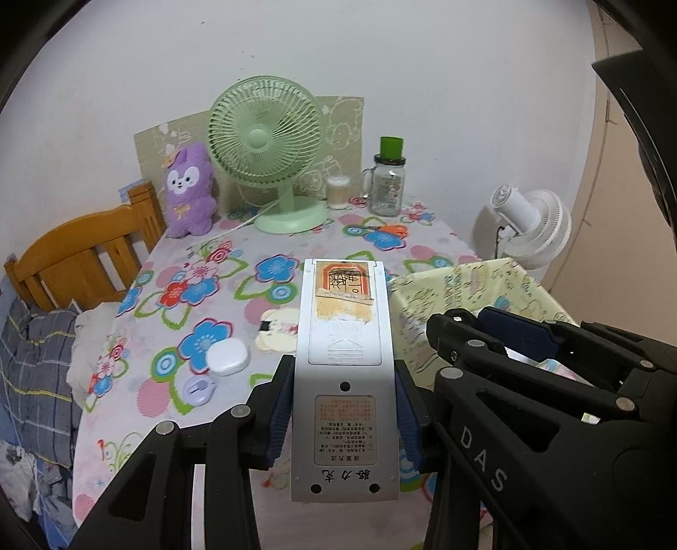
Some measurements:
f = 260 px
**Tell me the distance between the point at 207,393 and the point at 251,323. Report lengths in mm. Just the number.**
119

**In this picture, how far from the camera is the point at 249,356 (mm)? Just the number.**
294

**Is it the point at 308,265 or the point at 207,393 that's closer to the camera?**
point at 308,265

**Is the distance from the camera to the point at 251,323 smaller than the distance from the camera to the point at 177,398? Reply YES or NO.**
NO

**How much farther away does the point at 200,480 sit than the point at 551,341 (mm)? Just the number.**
91

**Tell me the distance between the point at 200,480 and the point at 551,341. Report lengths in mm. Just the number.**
302

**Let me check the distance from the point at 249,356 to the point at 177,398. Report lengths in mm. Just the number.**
109

